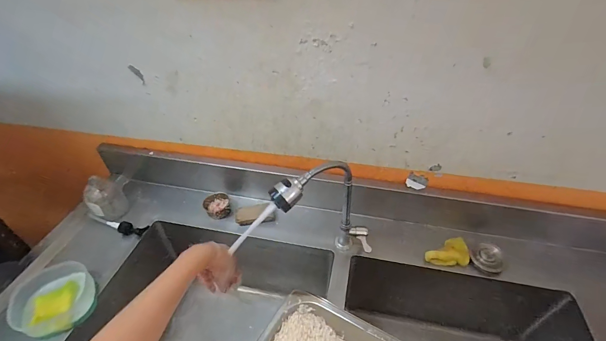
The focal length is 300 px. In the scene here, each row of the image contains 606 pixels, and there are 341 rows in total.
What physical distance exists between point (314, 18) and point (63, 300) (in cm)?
76.2

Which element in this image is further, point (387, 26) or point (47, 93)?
point (47, 93)

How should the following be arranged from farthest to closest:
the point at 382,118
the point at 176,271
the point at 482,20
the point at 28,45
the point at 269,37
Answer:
the point at 28,45 > the point at 382,118 > the point at 269,37 > the point at 482,20 > the point at 176,271

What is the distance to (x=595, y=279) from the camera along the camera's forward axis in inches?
24.52

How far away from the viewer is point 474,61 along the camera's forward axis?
1.771ft

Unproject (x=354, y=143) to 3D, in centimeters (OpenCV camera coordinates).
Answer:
(12.7, -6.7, 74.1)

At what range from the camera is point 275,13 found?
56.1 cm

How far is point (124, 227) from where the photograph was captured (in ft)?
2.58

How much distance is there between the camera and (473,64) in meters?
0.54

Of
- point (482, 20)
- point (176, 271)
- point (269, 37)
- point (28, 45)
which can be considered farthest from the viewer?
point (28, 45)

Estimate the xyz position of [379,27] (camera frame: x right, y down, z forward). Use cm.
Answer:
(13.6, -25.3, 53.6)

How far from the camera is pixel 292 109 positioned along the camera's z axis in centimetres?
70.3

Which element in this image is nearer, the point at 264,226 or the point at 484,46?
the point at 484,46

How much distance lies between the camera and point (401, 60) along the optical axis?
22.43 inches

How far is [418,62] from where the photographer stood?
1.852 feet

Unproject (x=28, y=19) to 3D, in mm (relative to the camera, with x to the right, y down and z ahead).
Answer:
(-777, -427, 887)

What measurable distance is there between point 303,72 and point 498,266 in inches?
24.55

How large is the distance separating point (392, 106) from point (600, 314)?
595mm

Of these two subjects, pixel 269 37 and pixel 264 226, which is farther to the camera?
pixel 264 226

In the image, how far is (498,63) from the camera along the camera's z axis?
0.54 metres

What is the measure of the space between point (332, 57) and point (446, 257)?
1.691ft

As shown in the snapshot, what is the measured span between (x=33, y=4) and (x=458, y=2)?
1.10 m

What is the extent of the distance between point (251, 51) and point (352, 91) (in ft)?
0.74
